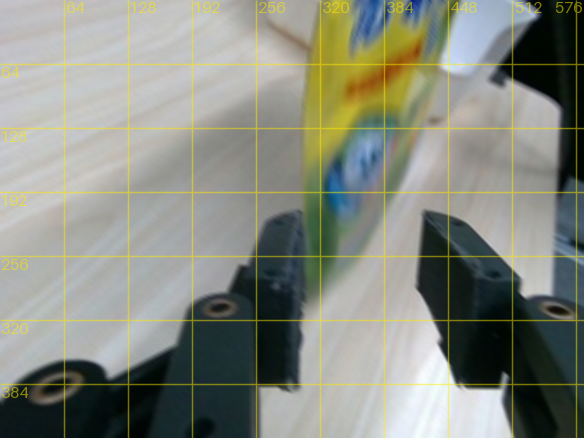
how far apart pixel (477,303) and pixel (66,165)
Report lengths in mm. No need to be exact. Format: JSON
{"answer_mm": 225}
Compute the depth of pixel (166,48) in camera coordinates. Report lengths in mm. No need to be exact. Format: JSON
{"answer_mm": 334}
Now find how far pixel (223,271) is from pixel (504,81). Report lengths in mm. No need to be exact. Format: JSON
{"answer_mm": 420}
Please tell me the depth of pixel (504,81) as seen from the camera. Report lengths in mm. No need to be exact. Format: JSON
{"answer_mm": 446}
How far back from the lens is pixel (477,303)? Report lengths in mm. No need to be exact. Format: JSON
{"answer_mm": 71}
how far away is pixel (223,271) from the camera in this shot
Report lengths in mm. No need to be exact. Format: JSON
{"answer_mm": 202}
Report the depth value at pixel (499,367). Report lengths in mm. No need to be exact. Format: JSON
{"answer_mm": 75}
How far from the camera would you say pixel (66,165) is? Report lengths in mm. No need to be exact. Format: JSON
{"answer_mm": 227}
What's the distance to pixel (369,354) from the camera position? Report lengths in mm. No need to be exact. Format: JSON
{"answer_mm": 187}
